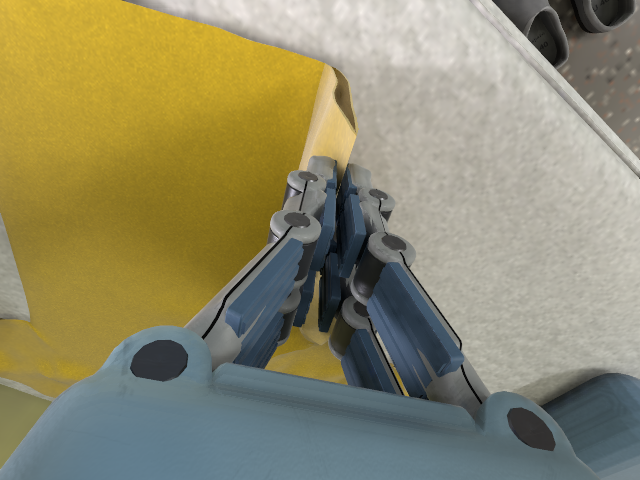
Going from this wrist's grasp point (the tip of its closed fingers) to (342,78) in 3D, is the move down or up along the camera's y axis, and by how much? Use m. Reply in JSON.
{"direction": "up", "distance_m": 0.114}

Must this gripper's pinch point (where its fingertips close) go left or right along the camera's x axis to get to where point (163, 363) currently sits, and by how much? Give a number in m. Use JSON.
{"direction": "left", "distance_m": 0.027}

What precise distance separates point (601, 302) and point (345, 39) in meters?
0.454

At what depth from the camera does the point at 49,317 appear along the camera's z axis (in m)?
0.464

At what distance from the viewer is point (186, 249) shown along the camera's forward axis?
1.289 ft

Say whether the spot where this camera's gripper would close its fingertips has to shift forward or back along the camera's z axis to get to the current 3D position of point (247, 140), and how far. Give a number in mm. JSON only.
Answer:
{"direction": "forward", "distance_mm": 171}

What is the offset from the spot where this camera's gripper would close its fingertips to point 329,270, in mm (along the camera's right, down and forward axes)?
(0, 20, -19)

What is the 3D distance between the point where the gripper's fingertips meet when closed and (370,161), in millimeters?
210

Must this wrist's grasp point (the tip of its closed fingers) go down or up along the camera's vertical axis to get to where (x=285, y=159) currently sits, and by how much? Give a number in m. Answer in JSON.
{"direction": "up", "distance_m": 0.073}

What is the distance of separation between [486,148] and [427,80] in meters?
0.091

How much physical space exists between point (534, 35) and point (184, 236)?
808 millimetres

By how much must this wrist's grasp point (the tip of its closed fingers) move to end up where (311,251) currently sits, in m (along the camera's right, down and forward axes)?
(-0.006, 0.011, -0.054)

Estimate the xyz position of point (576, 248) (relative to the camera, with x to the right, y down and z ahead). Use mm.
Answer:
(302, 10, 384)

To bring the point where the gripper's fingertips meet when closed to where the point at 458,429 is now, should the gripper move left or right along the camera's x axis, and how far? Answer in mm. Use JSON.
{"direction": "right", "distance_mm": 19}

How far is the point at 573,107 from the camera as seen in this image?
315 mm

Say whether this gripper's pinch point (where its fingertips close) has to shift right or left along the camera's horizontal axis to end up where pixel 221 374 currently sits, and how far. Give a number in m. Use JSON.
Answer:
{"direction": "left", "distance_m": 0.020}

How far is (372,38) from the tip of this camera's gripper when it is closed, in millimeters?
215

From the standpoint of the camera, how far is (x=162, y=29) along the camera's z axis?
0.890ft

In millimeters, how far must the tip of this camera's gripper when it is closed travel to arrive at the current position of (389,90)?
209

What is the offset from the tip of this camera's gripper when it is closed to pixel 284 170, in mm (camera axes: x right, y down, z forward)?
(-40, -64, 186)
